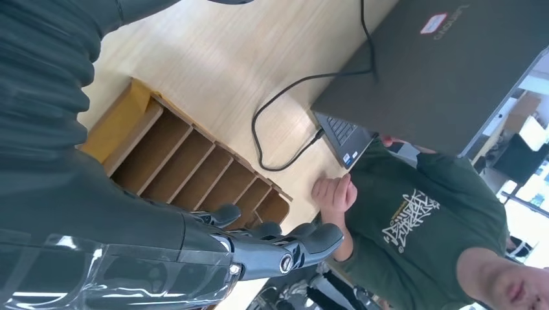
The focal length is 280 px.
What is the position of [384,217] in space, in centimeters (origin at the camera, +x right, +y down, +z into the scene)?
(27.4, 14.5, 68.8)

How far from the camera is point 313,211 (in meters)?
0.656

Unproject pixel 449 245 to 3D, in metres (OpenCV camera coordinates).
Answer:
(0.390, 0.192, 0.612)

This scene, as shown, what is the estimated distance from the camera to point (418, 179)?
0.696 m

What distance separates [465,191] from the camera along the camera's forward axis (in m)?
0.638

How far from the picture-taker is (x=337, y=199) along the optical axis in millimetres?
564

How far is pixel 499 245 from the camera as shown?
0.592 meters

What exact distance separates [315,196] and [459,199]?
13.55 inches

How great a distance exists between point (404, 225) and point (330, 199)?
223 millimetres

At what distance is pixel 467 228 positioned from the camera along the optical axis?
24.23 inches

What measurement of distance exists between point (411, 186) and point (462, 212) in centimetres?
12.0

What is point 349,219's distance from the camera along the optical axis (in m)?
0.730

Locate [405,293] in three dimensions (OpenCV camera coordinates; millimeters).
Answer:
(302, 310, 633)

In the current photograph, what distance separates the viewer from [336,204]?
57.2 cm

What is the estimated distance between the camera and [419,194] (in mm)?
678

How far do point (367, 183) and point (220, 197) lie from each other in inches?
21.29
